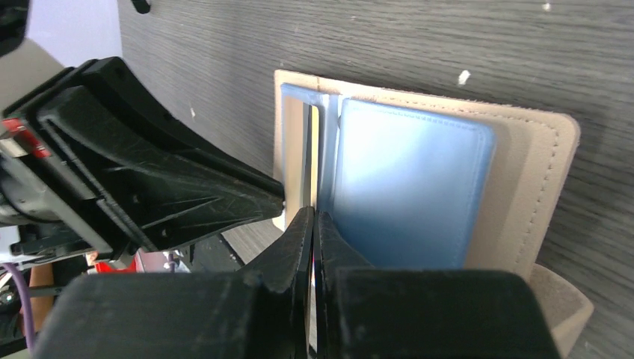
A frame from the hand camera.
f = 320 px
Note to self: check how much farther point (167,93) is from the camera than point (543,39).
That's about 28.6cm.

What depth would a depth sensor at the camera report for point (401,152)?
11.1cm from the camera.

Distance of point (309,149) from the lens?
That's 16.9cm.

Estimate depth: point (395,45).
It's 13.1cm away.

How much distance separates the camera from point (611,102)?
The camera is 8.4cm from point (611,102).

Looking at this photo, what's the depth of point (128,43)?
48.5cm from the camera.

